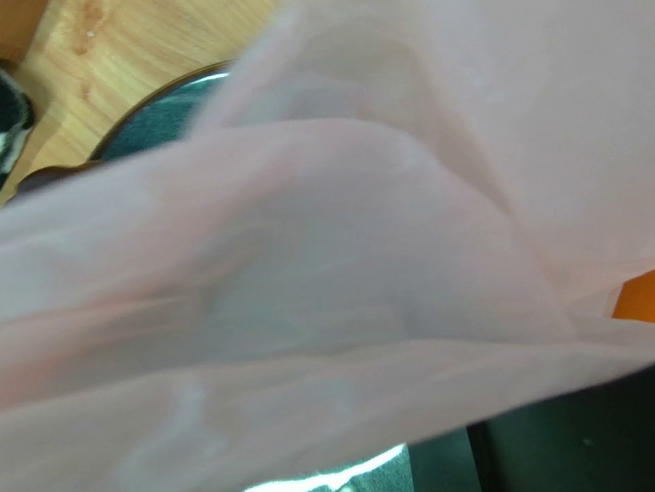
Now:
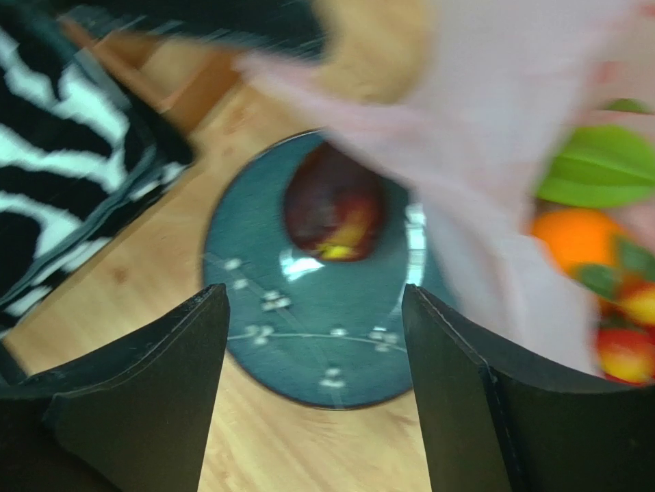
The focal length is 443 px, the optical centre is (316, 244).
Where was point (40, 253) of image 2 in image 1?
out of view
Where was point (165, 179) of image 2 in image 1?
out of view
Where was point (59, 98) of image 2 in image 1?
out of view
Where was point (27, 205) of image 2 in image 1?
out of view
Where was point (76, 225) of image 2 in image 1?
out of view
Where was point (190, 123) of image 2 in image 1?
[8, 44]
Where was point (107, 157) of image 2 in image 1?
out of view
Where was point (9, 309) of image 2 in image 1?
out of view
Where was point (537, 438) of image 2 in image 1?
on the gripper
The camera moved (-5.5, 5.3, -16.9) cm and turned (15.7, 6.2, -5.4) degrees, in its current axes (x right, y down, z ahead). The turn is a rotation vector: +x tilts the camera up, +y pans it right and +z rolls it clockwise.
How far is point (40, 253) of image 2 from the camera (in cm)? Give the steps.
Same point in image 1: out of view, so can't triangulate
Depth by eye: about 35.4 cm
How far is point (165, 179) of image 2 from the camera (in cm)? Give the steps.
Same point in image 1: out of view, so can't triangulate
Depth by eye: about 36.7 cm
